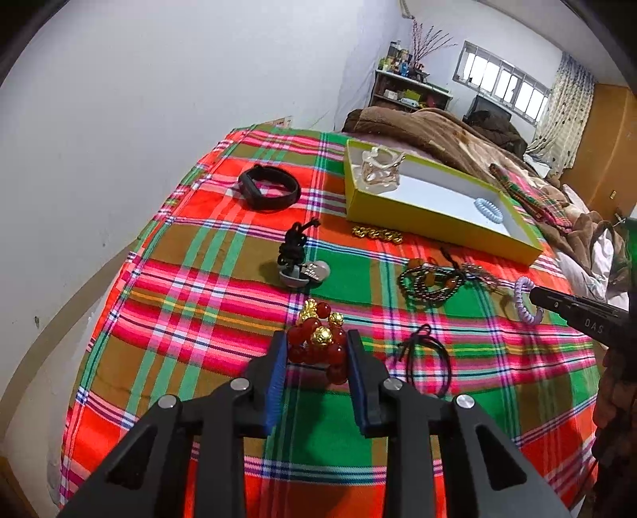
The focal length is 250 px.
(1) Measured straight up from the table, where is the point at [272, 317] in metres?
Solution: 0.00 m.
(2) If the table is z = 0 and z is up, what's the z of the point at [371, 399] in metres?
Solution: 0.06 m.
